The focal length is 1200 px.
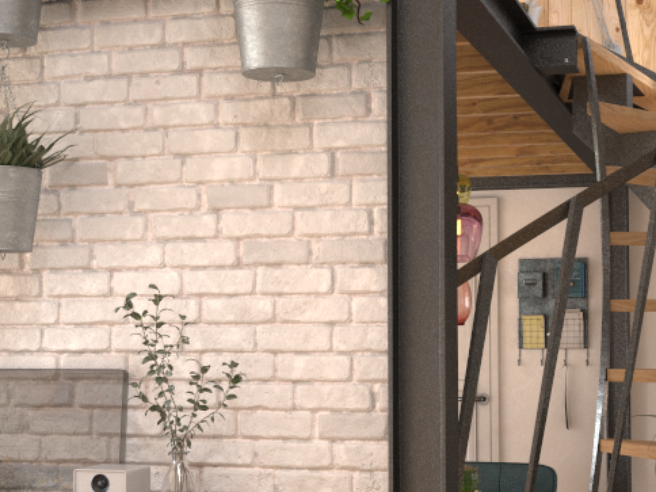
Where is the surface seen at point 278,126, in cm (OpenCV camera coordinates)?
(-12, -30, 302)

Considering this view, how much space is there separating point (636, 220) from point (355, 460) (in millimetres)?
4845

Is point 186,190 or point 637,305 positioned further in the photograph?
point 186,190

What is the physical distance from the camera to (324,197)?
2.97 meters

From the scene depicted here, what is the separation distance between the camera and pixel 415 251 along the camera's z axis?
2.84m

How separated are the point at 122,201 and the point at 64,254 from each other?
0.70 feet

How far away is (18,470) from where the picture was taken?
3166 mm

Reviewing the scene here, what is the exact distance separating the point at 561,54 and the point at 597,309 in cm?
354

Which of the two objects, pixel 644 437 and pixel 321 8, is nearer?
pixel 321 8

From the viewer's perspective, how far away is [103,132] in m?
3.18

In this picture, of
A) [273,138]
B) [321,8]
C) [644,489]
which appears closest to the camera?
[321,8]

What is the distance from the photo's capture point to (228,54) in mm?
3078

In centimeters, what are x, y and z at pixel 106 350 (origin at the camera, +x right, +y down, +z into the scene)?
(-57, 27, 314)

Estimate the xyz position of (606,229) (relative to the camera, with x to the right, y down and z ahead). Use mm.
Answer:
(932, -55, 3966)

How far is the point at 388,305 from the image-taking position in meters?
2.80

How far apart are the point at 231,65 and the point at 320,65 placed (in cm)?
24

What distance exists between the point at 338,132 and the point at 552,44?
1.43 meters

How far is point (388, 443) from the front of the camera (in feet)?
9.11

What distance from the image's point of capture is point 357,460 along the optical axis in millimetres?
2898

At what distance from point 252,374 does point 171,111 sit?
0.70 meters

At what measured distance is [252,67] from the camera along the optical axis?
278 centimetres

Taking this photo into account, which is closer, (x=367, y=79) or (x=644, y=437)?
(x=367, y=79)

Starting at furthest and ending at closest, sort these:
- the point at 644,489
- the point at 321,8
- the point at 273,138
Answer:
the point at 644,489
the point at 273,138
the point at 321,8
